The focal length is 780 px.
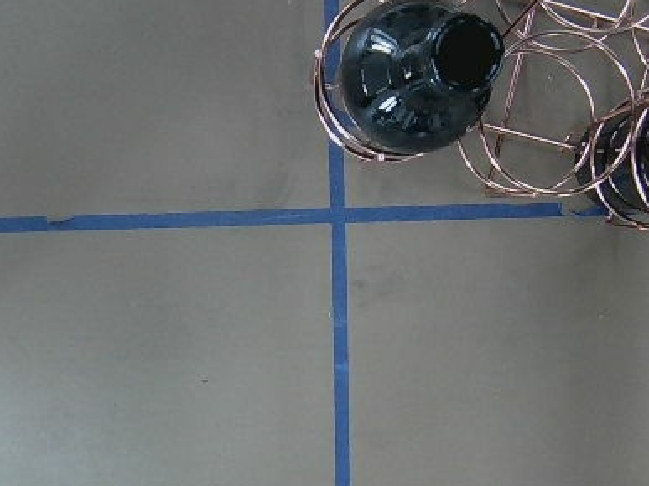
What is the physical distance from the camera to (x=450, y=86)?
27.8cm

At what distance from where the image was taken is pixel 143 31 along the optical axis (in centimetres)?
51.5

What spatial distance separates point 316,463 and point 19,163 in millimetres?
281

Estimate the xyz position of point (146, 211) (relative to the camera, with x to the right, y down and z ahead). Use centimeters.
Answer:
(-11.7, -2.0, 52.1)

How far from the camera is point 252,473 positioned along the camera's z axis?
53.5cm

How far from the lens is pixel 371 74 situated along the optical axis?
14.08 inches

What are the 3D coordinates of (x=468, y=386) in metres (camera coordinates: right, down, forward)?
(0.101, 0.100, 0.539)

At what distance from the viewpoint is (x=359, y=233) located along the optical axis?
1.738 ft

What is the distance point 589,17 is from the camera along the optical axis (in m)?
0.529

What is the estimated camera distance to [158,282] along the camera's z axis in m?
0.524

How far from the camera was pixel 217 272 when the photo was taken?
0.526 meters

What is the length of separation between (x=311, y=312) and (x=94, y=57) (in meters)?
0.217

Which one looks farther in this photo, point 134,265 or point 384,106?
point 134,265

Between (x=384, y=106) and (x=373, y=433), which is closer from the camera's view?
(x=384, y=106)

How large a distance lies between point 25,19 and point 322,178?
21.3 cm

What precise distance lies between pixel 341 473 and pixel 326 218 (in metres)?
0.179

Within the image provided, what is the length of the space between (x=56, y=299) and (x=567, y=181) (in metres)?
0.353

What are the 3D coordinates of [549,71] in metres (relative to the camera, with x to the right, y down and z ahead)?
(0.151, -0.116, 0.530)

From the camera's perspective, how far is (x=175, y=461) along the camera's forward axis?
53.1 cm

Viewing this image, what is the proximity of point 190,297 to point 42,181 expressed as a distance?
0.121m

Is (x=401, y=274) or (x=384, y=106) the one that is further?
(x=401, y=274)
